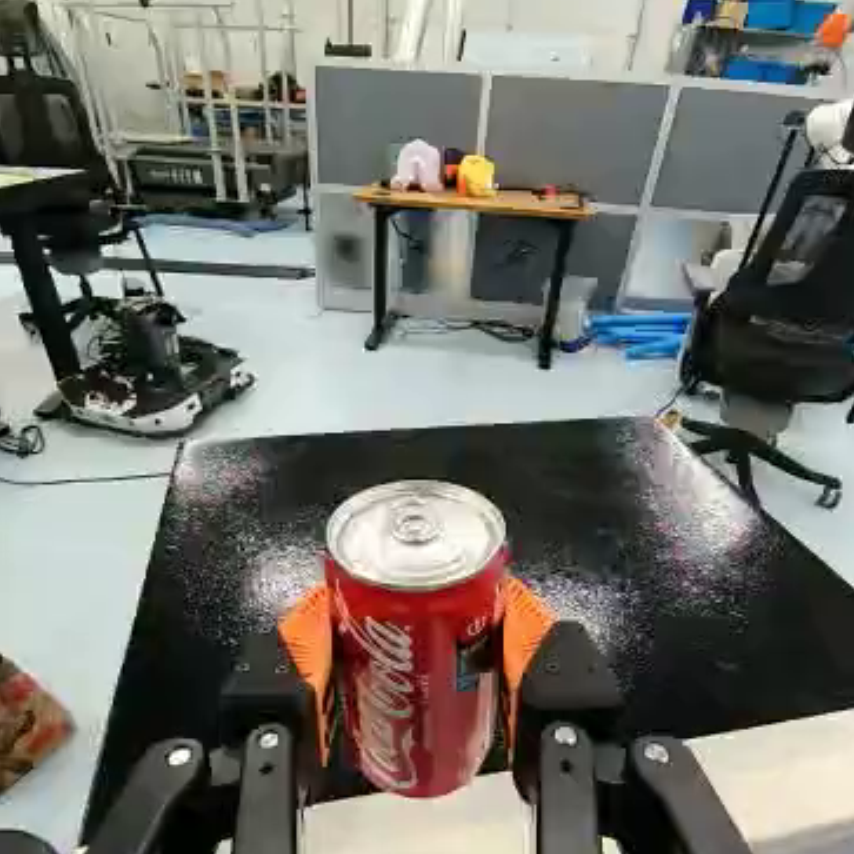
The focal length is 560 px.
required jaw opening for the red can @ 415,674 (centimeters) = 5
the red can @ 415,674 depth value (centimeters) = 17
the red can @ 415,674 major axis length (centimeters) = 11
